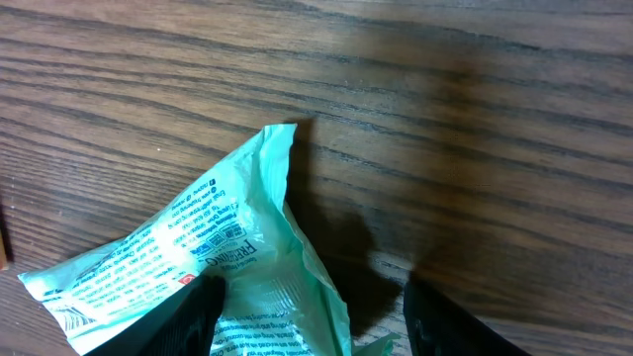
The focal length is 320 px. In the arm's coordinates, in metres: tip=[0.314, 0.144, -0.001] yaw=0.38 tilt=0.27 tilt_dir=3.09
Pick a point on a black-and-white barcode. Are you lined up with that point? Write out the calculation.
Black-and-white barcode: at (75, 319)
Going straight down, the gripper lands at: (313, 294)
Offset right in the image ≈ -0.087 m
Offset up in the image ≈ -0.022 m
Image right, in the arm's axes = (cos(yaw), sin(yaw)) = (cos(0.38), sin(0.38)) = (0.929, 0.371)
Image up, in the arm's axes = (-sin(yaw), cos(yaw)) = (-0.371, 0.929)
Move = offset right × image right + offset up × image up = -0.087 × (0.929, 0.371) + (-0.022) × (-0.371, 0.929) = (-0.073, -0.053) m
New position = tip + move = (0.314, 0.144) + (-0.073, -0.053) = (0.241, 0.091) m
Length of the move = √((-0.073)² + (-0.053)²) = 0.090 m
Lined up (within 0.02 m)? 0.090 ≥ 0.02, so no
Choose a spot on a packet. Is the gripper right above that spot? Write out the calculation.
Packet: at (225, 232)
Going straight down, the gripper lands at: (313, 294)
Offset right in the image ≈ -0.023 m
Offset up in the image ≈ 0.021 m
Image right, in the arm's axes = (cos(yaw), sin(yaw)) = (cos(0.38), sin(0.38)) = (0.929, 0.371)
Image up, in the arm's axes = (-sin(yaw), cos(yaw)) = (-0.371, 0.929)
Move = offset right × image right + offset up × image up = -0.023 × (0.929, 0.371) + 0.021 × (-0.371, 0.929) = (-0.029, 0.011) m
New position = tip + move = (0.314, 0.144) + (-0.029, 0.011) = (0.285, 0.155) m
Length of the move = √((-0.029)² + 0.011²) = 0.031 m
Lined up (within 0.02 m)? 0.031 ≥ 0.02, so no
